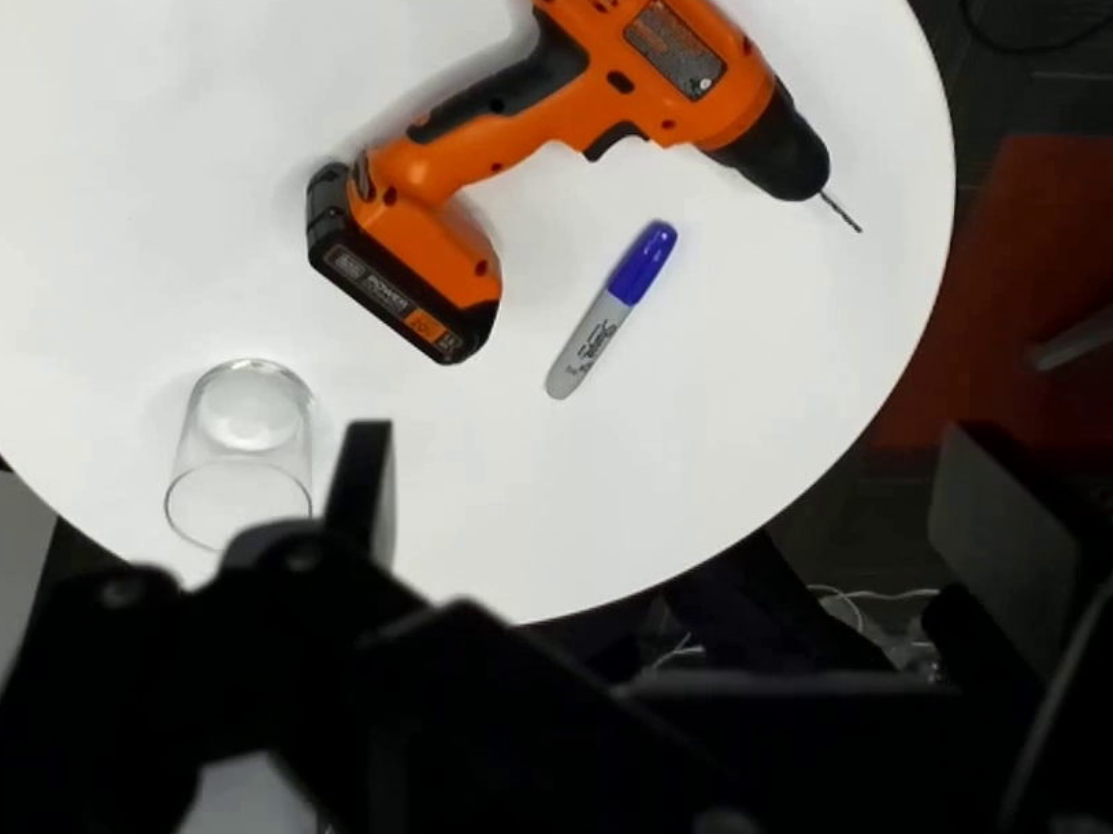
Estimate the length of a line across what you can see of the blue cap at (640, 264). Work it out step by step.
Real span ≈ 5.1 cm
Edge pixels: (618, 298), (668, 223)
Span in the image = √((668 - 618)² + (298 - 223)²) = 90 px
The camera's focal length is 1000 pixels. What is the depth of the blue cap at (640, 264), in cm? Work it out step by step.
Distance from the camera = focal length × real span / span in the image = 1000 × 5.1 / 90 = 56.7 cm
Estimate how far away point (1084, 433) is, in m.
1.910
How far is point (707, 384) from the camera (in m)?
0.651
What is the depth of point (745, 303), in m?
0.614
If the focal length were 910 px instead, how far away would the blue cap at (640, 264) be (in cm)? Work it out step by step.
Distance from the camera = focal length × real span / span in the image = 910 × 5.1 / 90 = 51.6 cm
